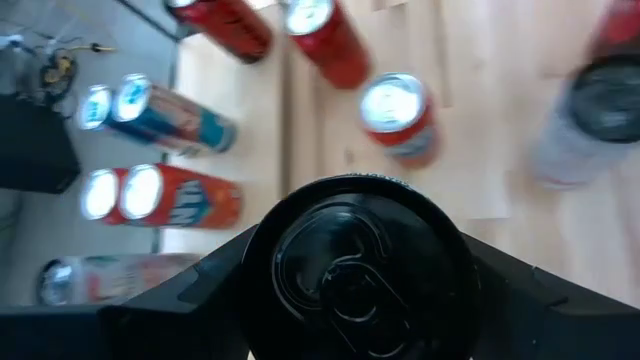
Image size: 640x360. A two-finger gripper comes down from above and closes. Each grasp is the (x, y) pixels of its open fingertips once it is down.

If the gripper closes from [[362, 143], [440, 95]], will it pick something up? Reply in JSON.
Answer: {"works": true}

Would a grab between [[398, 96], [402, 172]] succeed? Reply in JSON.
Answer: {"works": false, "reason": "finger_hits_object"}

